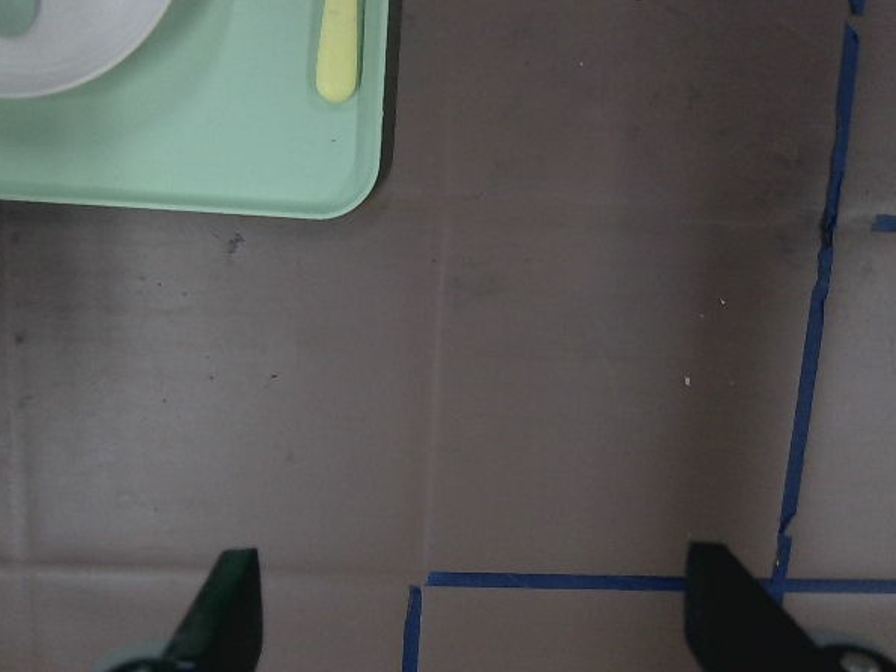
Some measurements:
Alignment to the tray at (211, 122), two components please: lateral and vertical. Use mm. Number only. Use signs: + is right and up.

[-129, 139]

What is the depth value of the tray at (211, 122)? Use mm. Number only.

391

